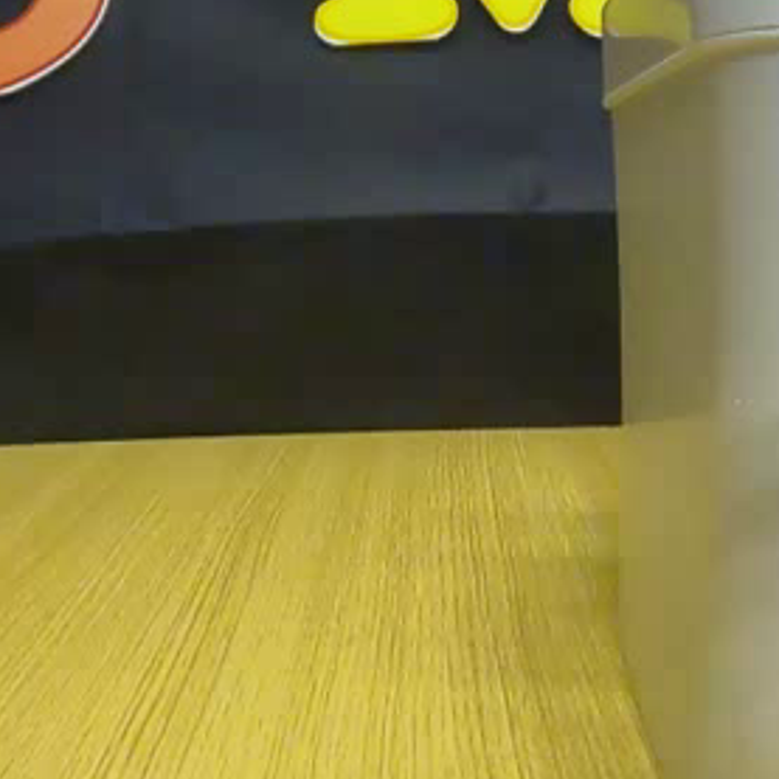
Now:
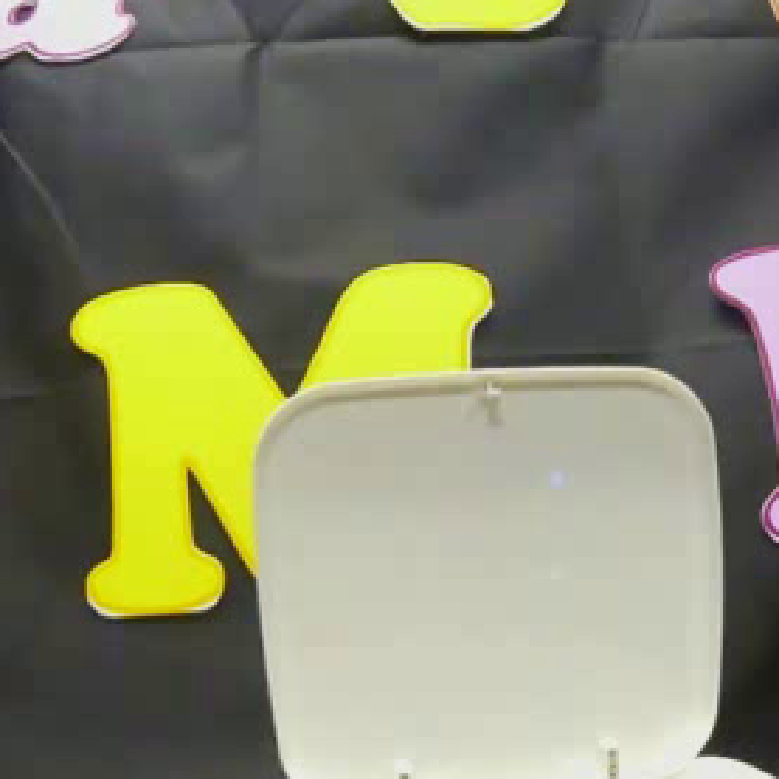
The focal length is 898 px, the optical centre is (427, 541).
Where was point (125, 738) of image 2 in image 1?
[350, 154]
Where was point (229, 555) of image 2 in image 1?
out of view
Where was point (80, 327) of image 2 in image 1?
out of view
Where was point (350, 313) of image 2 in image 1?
out of view
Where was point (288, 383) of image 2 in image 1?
out of view
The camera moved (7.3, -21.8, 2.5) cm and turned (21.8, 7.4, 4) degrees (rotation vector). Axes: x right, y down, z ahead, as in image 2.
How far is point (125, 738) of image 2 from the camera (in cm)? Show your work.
In image 1: (350, 154)
Lens distortion: too large to triangulate
Depth by eye ≈ 62.0 cm
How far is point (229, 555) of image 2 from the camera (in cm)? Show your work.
In image 1: out of view, so can't triangulate
Depth by eye ≈ 65.6 cm
